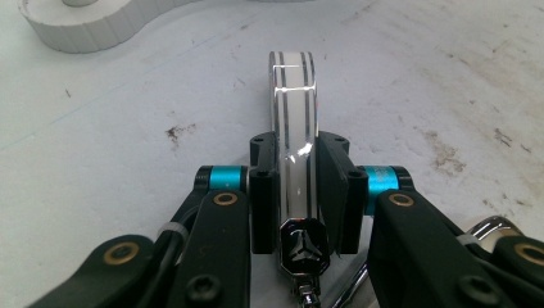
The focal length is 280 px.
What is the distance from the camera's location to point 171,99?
0.13 meters

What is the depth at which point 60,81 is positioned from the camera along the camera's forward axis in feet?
0.43

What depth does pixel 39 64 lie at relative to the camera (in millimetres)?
138

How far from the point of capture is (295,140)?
0.294 ft

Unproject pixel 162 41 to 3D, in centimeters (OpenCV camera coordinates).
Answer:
(-5.8, -6.0, 14.8)

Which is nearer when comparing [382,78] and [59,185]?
[59,185]

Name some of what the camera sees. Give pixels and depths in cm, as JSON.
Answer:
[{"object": "black clasp", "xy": [303, 247], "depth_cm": 8.1}]

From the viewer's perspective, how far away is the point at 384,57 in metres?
0.15

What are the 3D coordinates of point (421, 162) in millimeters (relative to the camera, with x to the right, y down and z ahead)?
(62, 4, 115)

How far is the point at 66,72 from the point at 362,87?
0.14 meters

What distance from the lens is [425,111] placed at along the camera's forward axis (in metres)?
0.13

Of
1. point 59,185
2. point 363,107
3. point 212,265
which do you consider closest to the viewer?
point 212,265

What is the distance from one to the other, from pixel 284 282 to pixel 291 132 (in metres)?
0.05

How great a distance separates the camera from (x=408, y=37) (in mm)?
154

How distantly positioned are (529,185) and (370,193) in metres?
0.09

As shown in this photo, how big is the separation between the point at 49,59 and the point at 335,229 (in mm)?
160

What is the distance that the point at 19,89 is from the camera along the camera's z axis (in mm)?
130

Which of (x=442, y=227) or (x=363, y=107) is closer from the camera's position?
(x=442, y=227)
